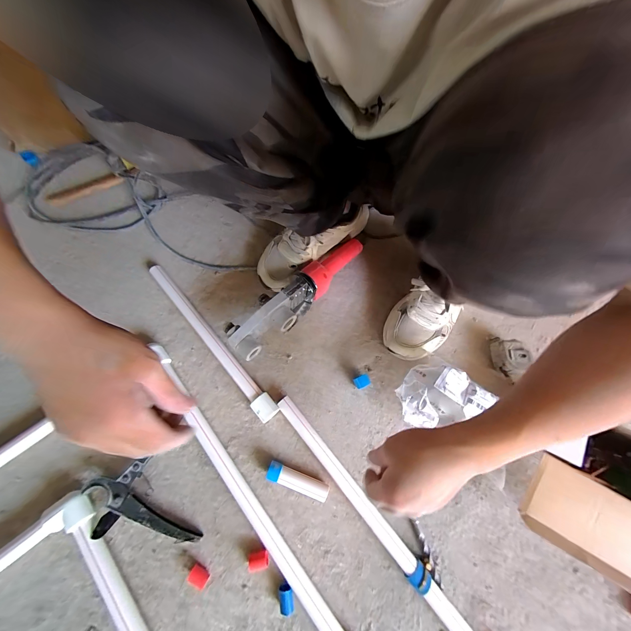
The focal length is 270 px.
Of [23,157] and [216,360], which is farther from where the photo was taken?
[23,157]

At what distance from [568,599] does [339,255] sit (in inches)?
26.21

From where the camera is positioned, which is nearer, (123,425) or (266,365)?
(123,425)

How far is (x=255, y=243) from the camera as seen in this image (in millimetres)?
625

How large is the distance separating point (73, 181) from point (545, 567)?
1232mm

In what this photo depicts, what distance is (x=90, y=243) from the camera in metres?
0.59

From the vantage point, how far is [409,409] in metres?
0.41

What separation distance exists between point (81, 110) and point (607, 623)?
874 millimetres

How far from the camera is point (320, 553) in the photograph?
411 millimetres

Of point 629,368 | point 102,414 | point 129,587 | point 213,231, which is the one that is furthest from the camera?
point 213,231

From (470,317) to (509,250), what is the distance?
502 millimetres

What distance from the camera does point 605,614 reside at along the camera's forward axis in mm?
401

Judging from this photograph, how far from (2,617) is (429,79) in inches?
30.53

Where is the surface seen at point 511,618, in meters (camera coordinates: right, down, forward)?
(0.289, 0.446, 0.391)

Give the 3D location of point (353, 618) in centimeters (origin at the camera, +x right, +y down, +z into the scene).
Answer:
(5.5, 43.8, 38.4)

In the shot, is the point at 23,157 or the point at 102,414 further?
the point at 23,157

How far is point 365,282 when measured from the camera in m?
0.59

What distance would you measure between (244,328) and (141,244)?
1.193 feet

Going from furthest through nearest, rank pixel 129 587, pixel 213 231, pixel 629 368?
pixel 213 231 > pixel 129 587 > pixel 629 368

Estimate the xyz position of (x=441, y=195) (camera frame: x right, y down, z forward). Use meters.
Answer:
(0.069, -0.066, 0.146)

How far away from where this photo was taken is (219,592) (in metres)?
0.39

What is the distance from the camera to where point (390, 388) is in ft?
1.67

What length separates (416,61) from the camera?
18.5 cm
